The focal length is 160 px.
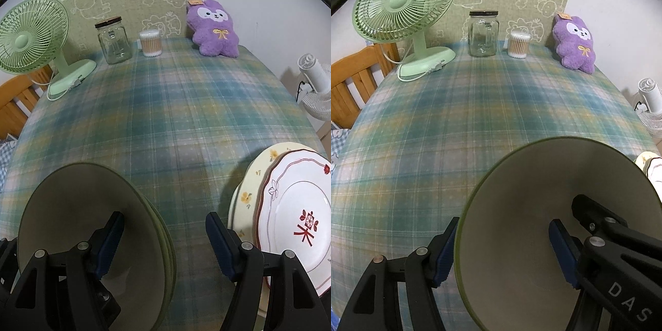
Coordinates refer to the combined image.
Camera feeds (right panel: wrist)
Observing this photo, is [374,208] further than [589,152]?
Yes

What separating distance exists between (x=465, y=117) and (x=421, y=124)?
69 millimetres

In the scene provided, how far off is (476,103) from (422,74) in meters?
0.198

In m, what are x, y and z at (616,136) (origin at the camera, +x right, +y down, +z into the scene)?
(0.228, -0.060, 0.240)

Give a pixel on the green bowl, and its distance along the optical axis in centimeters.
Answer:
(560, 192), 10.7 centimeters

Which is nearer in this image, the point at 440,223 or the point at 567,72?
the point at 440,223

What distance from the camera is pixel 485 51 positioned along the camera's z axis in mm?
346

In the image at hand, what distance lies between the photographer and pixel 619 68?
45.8 cm

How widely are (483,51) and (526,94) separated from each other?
8.07 inches

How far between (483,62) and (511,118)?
223 mm

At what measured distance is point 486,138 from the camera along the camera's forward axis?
0.212m

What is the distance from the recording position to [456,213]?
0.161 m

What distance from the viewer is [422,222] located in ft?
0.502

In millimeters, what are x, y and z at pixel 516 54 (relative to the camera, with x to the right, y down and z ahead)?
(51, -309, 360)

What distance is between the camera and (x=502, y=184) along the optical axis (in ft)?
0.280

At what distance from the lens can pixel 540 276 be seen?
0.099 metres

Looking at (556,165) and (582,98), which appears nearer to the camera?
(556,165)

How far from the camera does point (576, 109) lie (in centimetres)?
26.4

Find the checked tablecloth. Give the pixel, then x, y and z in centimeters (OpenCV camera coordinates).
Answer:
(478, 114), at (-2.9, -7.9, 23.7)
